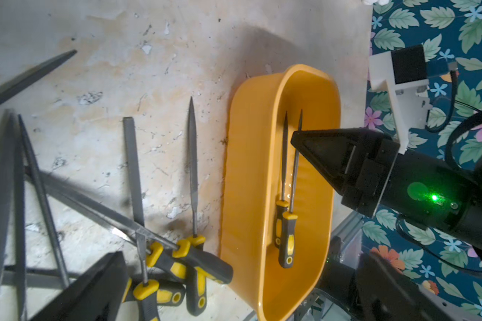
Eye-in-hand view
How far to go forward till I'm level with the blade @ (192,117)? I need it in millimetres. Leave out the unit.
141

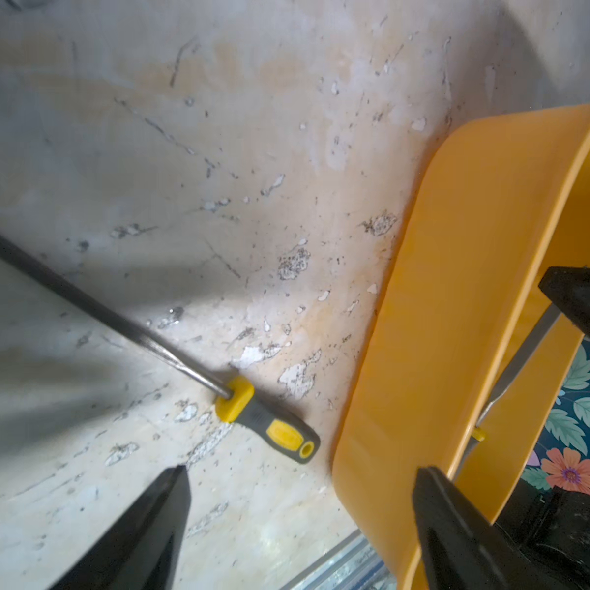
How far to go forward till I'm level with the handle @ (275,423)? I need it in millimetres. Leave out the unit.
39

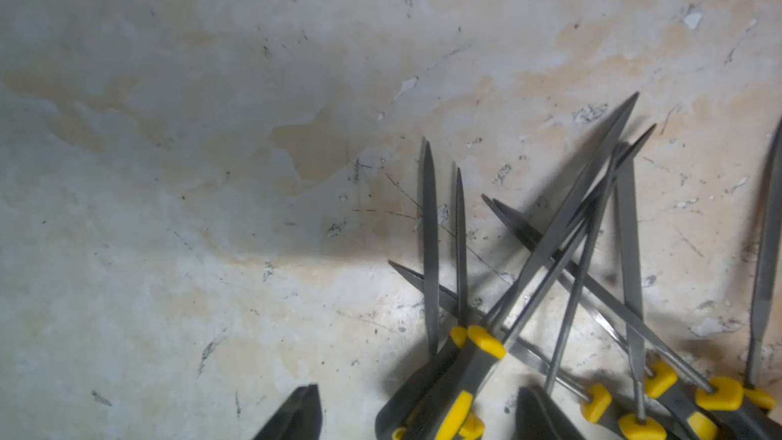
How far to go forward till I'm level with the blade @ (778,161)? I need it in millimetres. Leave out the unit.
79

